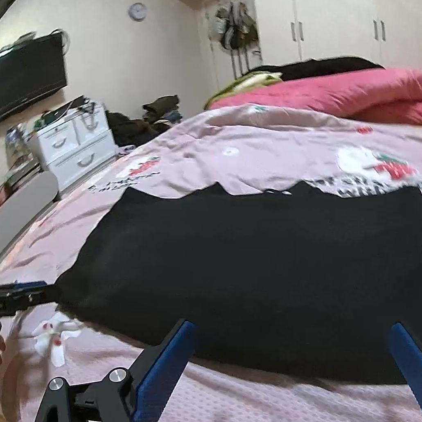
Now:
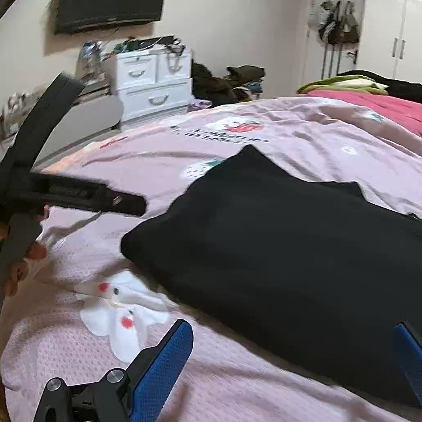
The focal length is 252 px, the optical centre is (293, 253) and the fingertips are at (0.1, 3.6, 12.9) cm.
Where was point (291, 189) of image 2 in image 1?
[164, 210]
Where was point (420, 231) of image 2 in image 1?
[276, 202]
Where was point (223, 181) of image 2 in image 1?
[110, 226]
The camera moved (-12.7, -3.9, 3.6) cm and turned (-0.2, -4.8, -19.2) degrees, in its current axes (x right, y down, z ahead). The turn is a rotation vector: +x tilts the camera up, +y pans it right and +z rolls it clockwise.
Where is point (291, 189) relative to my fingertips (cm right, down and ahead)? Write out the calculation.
Match in image 1: (164, 210)
Lens distortion: too large to triangulate
Depth ≈ 28.3 cm
Right of the camera ≈ -0.2 cm
Down from the camera ≈ -7.4 cm
From the fingertips = (right, down, depth) - fingertips = (-0.2, -7.4, 28.3) - (0.1, 3.6, 12.9) = (-0.3, -11.0, 15.4) cm
Would closing now pinch that exact spot? no
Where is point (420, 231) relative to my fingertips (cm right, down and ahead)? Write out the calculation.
Match in image 1: (276, 202)
Lens distortion: too large to triangulate
Depth ≈ 26.9 cm
Right of the camera ≈ 15.0 cm
Down from the camera ≈ -2.6 cm
From the fingertips = (right, down, depth) - fingertips = (15.0, -2.6, 26.9) - (0.1, 3.6, 12.9) = (14.9, -6.2, 14.0) cm
Would closing now pinch that exact spot? no
